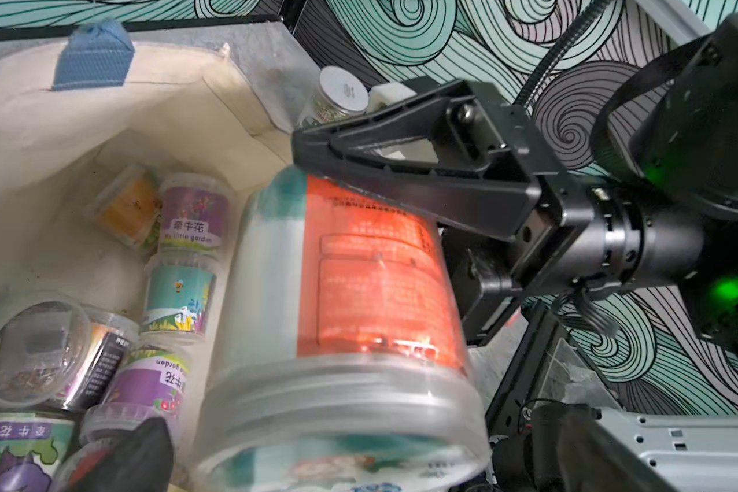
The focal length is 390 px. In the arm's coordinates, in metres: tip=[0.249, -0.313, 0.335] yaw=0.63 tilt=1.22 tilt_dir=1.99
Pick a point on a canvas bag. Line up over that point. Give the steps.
Canvas bag: pixel (14, 142)
Spot straight below the gripper: (366, 425)
Error right in the picture ≈ -0.148 m
Error up in the picture ≈ 0.134 m
Picture right, in the arm's axes = (cos(yaw), sin(yaw)) = (cos(0.63), sin(0.63)) = (0.808, 0.589)
Picture up, in the arm's axes = (-sin(yaw), cos(yaw)) = (-0.589, 0.808)
Move = error right * picture right + error up * picture up = -0.148 * (0.808, 0.589) + 0.134 * (-0.589, 0.808) = (-0.199, 0.021) m
Target = tip + move = (0.249, -0.313) + (-0.199, 0.021) = (0.050, -0.292) m
Length of the move = sqrt((-0.199)^2 + 0.021^2) = 0.200 m
Already lined up (within 0.02 m)? 0.200 >= 0.02, so no
